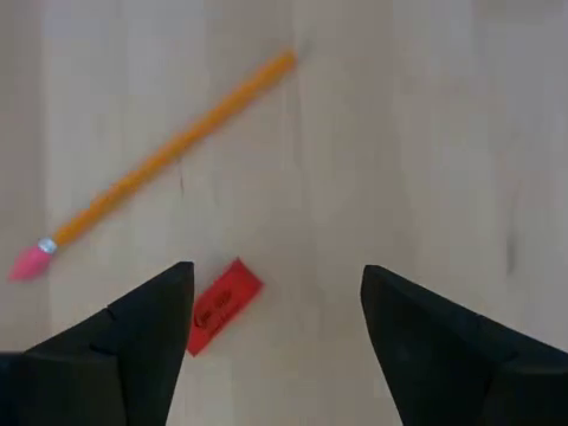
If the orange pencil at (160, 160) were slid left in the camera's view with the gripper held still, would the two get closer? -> No
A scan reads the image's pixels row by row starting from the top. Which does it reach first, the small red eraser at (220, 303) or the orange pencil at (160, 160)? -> The orange pencil
